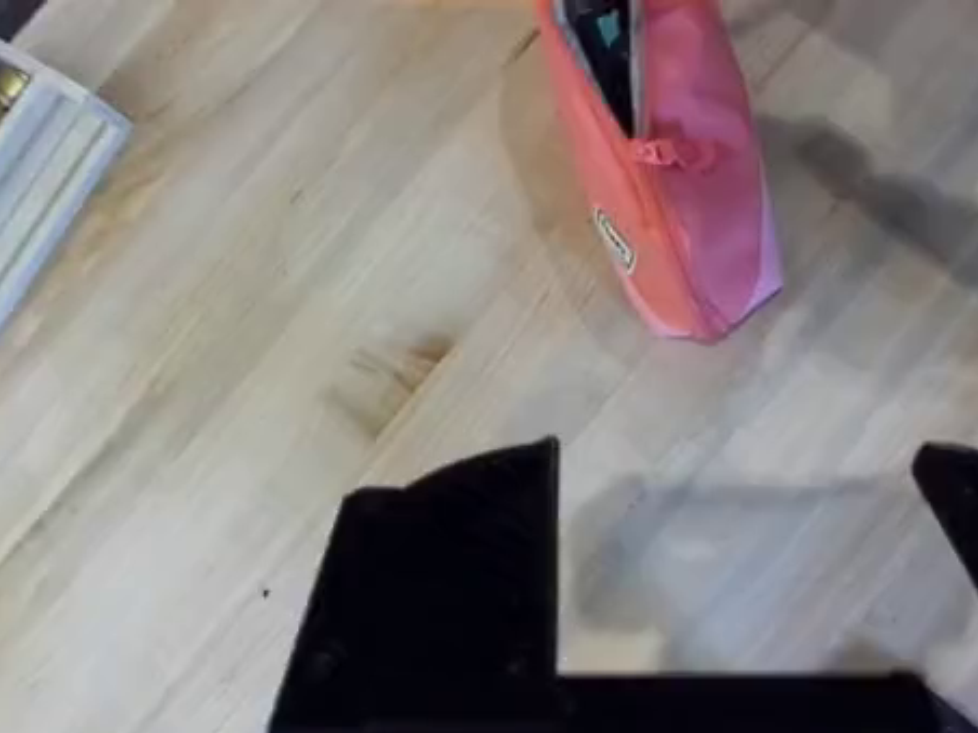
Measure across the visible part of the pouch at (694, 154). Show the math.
Physical span ≈ 9.1 cm
Opposite edges: (583, 182), (755, 139)
Span in pixels = sqrt((755 - 583)^2 + (182 - 139)^2) = 177 px
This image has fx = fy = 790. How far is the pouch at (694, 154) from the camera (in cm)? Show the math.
Depth = focal length * physical span / span in pixels = 790 * 9.1 / 177 = 40.6 cm
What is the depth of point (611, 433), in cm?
43.4
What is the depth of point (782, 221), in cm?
44.0
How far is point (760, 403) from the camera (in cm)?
42.3
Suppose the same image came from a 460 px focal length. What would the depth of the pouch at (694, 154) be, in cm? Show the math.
Depth = focal length * physical span / span in pixels = 460 * 9.1 / 177 = 23.6 cm
